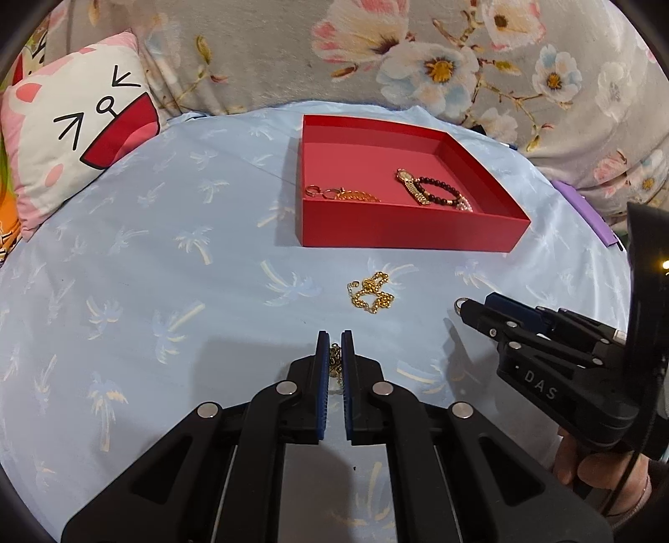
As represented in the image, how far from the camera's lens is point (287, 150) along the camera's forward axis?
33.8cm

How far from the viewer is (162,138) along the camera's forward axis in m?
0.330

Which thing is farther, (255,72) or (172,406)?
(255,72)

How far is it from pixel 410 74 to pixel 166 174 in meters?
0.485

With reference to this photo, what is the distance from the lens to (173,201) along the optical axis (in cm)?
24.6

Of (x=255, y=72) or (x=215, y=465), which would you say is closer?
(x=215, y=465)

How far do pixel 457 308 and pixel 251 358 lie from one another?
158 mm

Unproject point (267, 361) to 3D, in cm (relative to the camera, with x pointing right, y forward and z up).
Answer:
(-4.1, 14.9, -5.6)

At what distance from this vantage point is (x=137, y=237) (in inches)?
8.04

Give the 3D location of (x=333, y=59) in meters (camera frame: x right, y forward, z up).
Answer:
(-0.001, 0.374, 0.410)

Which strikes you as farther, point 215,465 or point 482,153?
point 482,153

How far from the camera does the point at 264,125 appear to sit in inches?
14.76

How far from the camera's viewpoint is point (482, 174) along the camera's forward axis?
28.9 cm

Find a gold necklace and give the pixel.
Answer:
(334, 360)

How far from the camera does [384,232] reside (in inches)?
8.41

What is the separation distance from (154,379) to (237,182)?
233 mm

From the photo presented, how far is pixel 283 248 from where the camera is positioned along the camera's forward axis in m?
0.214

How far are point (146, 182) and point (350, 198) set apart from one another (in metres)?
0.283
